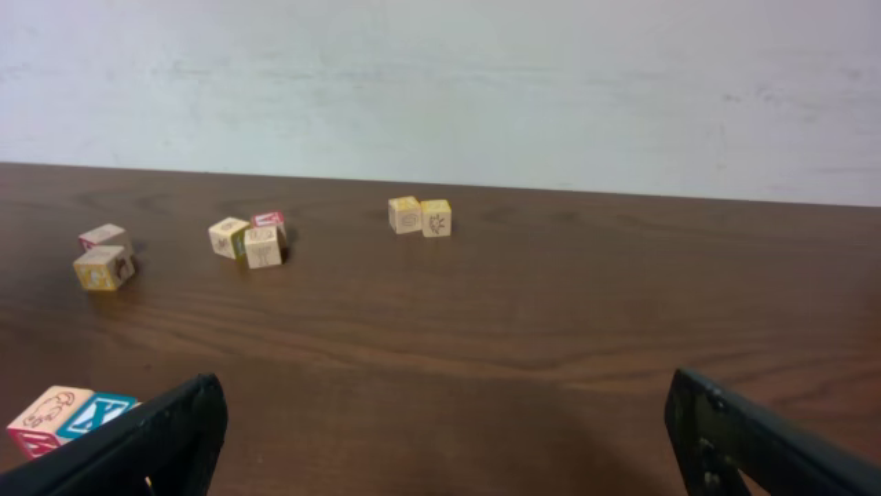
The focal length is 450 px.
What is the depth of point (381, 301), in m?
0.39
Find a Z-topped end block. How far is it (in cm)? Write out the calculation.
Pixel: (105, 267)
Edges: (94, 247), (115, 289)
Apparent span = sqrt((115 - 94)^2 + (289 - 247)^2) = 47 px
Real span ≈ 4.3 cm
Distance = focal length * real span / apparent span = 450 * 4.3 / 47 = 41.2 cm
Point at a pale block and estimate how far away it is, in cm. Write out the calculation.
Pixel: (405, 214)
Edges: (402, 197), (407, 231)
Apparent span = sqrt((407 - 402)^2 + (231 - 197)^2) = 34 px
Real span ≈ 3.8 cm
Distance = focal length * real span / apparent span = 450 * 3.8 / 34 = 50.3 cm
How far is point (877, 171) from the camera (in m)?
0.54
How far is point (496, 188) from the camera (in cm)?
60.3
